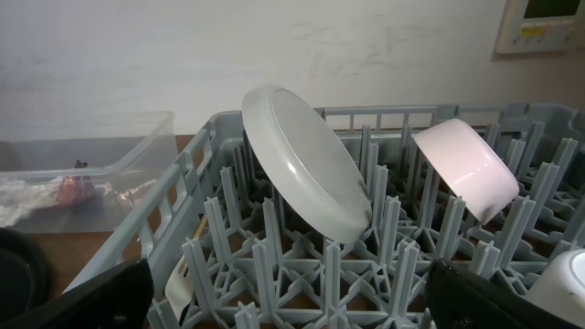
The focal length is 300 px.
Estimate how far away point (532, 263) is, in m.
0.27
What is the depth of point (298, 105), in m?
0.32
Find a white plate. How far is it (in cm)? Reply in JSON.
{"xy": [306, 160], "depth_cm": 24.8}
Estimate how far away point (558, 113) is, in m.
0.40
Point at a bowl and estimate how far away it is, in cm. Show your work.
Location: (462, 164)
Opposite edges: (434, 126), (504, 206)
Apparent span = √((504 − 434)² + (206 − 126)²) = 106 px
Actual span ≈ 10.1 cm
Distance from the camera = focal length × actual span / apparent span = 300 × 10.1 / 106 = 28.6 cm
